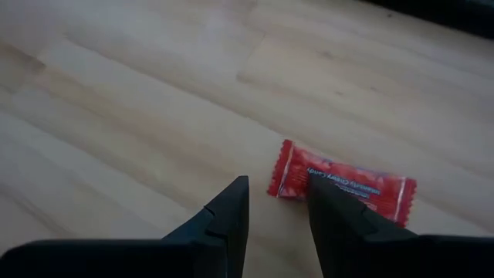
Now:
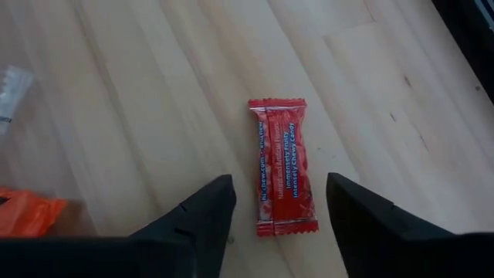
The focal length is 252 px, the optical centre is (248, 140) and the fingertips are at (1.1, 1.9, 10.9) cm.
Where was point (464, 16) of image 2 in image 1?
out of view
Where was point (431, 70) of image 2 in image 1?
[341, 32]
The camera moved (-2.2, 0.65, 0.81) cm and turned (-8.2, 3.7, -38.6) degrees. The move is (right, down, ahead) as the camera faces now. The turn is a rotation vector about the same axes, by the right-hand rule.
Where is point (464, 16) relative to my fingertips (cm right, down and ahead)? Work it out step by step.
Match in image 1: out of view, so can't triangulate
Depth ~ 17.1 cm
Right of the camera ~ 14.8 cm
Down from the camera ~ -8.5 cm
From the fingertips = (right, down, depth) - fingertips = (14.8, -8.5, 17.1) - (1.1, 1.9, 10.9) = (13.7, -10.4, 6.2) cm
Is that point where the fingertips would close? no
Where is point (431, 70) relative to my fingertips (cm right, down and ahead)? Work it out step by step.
Match in image 1: (341, 32)
Lens distortion: small
Corrected for the turn = (341, 32) rotated by (8.2, -3.7, 38.6) degrees = (388, 74)
Parallax in x = 388 - 431 = -43 px
Pixels from centre = 388 - 248 = 140 px
Depth = (focal length * move right - pixels from centre * move ahead) / parallax = (252 * (-2.2) - 140 * 0.81) / (-43) = (-554.4 - 113.4) / (-43) = -667.8 / (-43) = 15.5 cm
Right of the camera ~ 11.4 cm
Down from the camera ~ -4.4 cm
From the fingertips = (right, down, depth) - fingertips = (11.4, -4.4, 15.5) - (1.1, 1.9, 10.9) = (10.3, -6.3, 4.6) cm
Is that point where the fingertips would close? no
